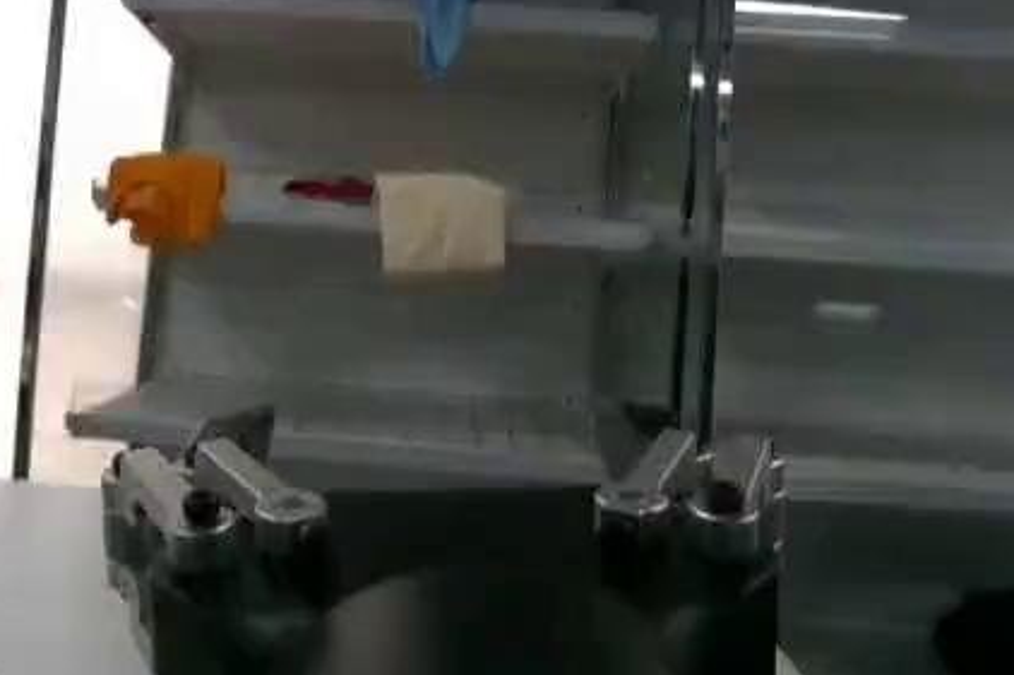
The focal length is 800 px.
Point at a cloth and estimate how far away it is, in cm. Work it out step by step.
Position in the image: (438, 207)
Opposite edges: (380, 224), (505, 224)
Size in pixels = 505 − 380 = 125 px
Physical size ≈ 19.3 cm
Depth = focal length × physical size / size in pixels = 800 × 19.3 / 125 = 123.5 cm
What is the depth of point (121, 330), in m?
1.829
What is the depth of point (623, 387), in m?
1.502
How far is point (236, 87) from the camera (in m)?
1.653
